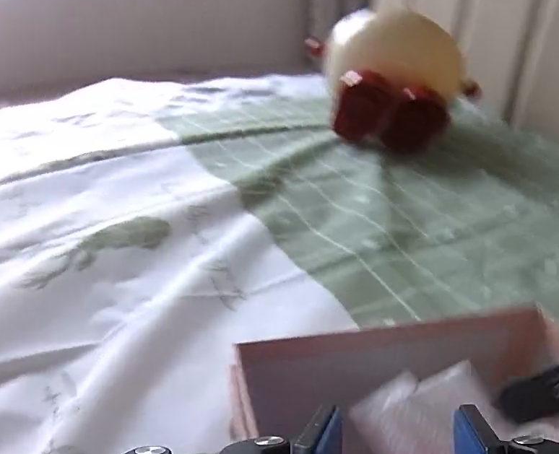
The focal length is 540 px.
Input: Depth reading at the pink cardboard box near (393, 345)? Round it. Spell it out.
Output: twenty-nine centimetres
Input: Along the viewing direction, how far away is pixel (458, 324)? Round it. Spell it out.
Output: twenty-nine centimetres
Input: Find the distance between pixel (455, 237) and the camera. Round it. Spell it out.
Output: fifty-three centimetres
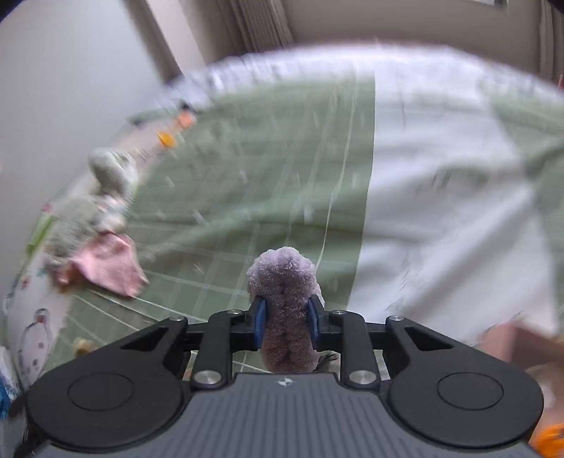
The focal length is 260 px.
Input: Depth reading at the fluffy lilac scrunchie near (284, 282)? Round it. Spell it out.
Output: twelve centimetres
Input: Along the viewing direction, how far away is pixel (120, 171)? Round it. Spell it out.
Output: fifty-seven centimetres
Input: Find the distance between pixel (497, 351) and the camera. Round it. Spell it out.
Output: sixteen centimetres
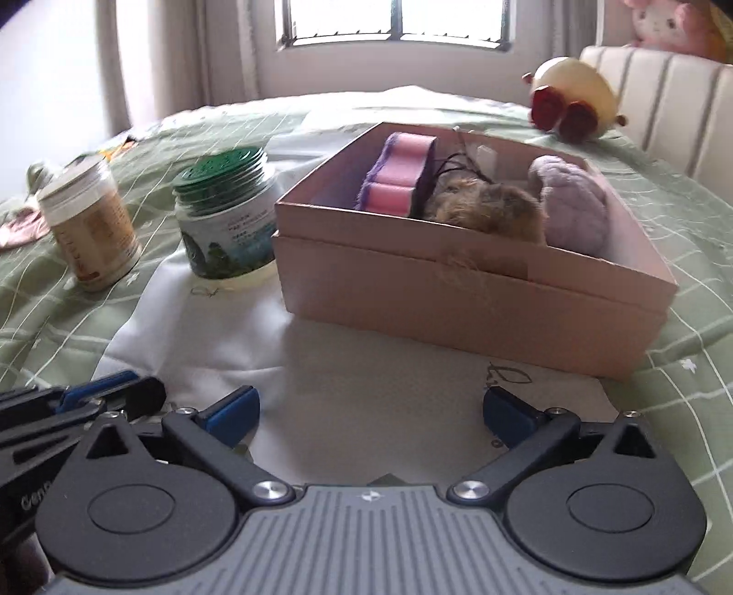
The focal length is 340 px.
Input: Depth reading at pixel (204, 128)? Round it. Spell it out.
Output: sixty-nine centimetres
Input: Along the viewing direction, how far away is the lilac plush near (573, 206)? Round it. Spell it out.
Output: nineteen centimetres
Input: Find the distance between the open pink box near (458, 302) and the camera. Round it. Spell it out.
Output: fifteen centimetres
